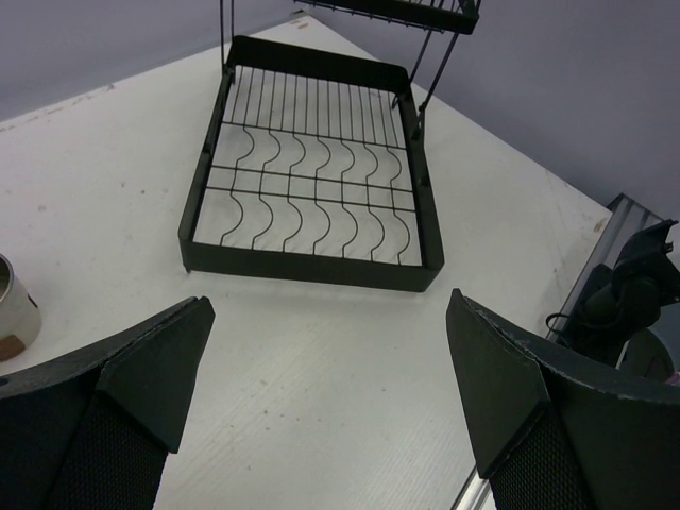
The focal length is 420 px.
<question>In three-dimensional space, how far apart are pixel [629, 82] and pixel [72, 294]? [centimeters]</question>
<answer>79.7 centimetres</answer>
<question>Depth reading at pixel [390, 223]? [centimeters]</question>
<answer>54.9 centimetres</answer>
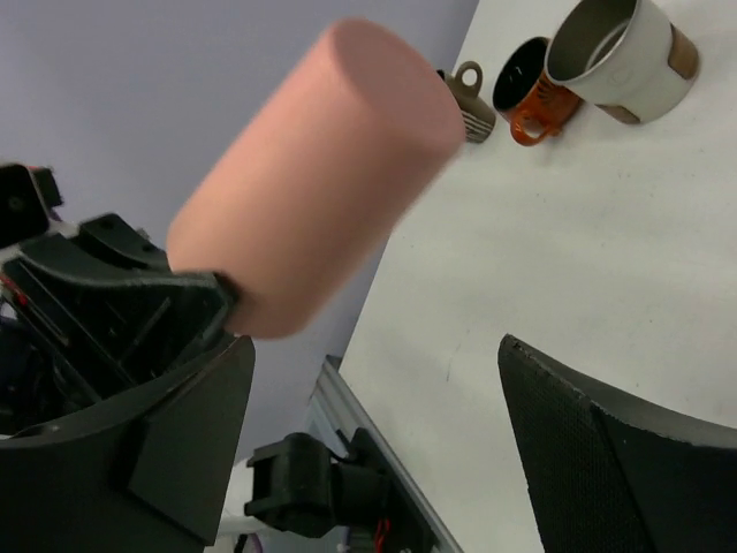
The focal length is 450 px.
<question>In three-dimensional space, how far apart are pixel [195, 156] and pixel [560, 386]? [centimeters]</question>
<answer>62.8 centimetres</answer>
<question>Depth reading at pixel [496, 188]? [centimeters]</question>
<answer>50.2 centimetres</answer>
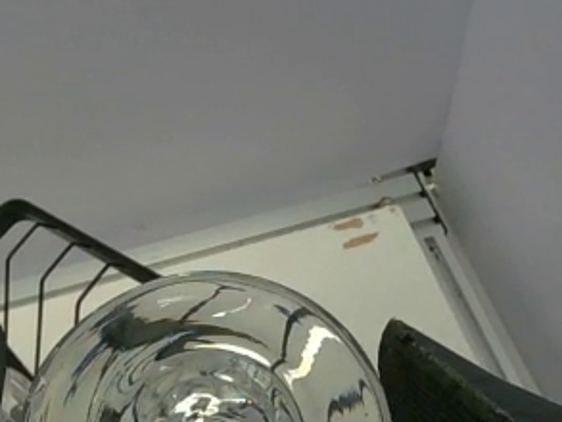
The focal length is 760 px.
<question>In three-dimensional space, how far apart are pixel [509, 234] and pixel [486, 194]? [centimeters]</question>
<answer>4.2 centimetres</answer>
<question>Depth reading at pixel [350, 300]? [centimeters]</question>
<answer>62.0 centimetres</answer>
